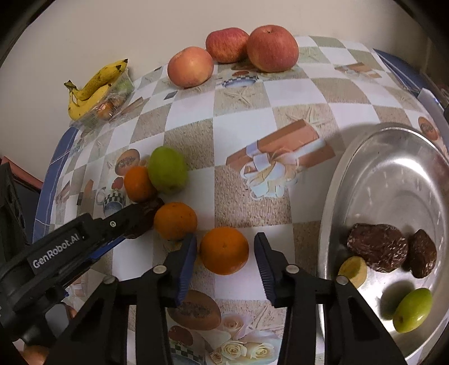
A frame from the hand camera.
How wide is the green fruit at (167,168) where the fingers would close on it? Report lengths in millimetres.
I'd put it at 36 mm.

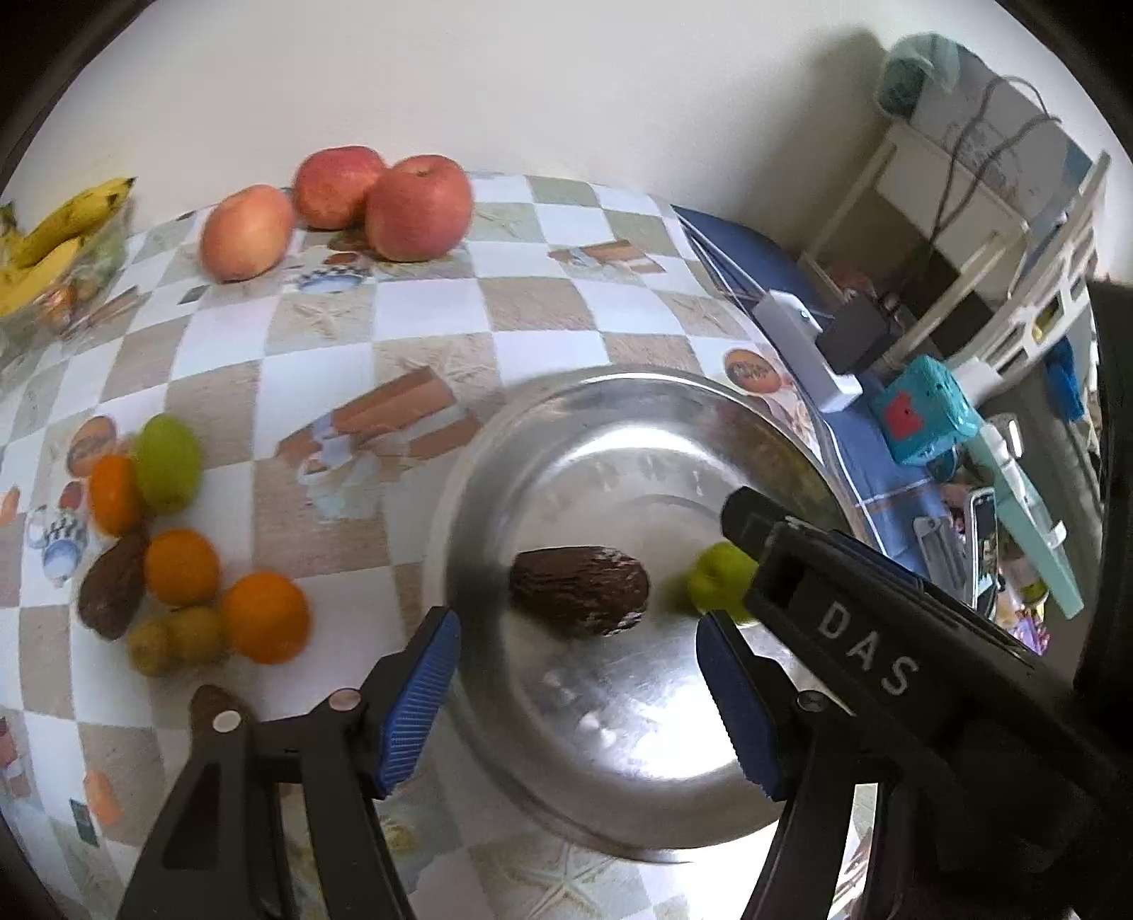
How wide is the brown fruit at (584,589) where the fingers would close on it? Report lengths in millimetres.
I'd put it at 34 mm.

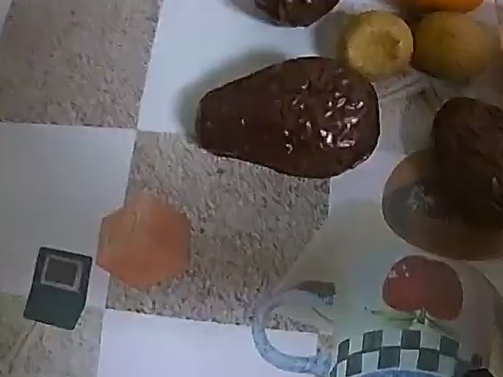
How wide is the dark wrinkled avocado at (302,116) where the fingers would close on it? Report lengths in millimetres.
I'd put it at 34 mm.

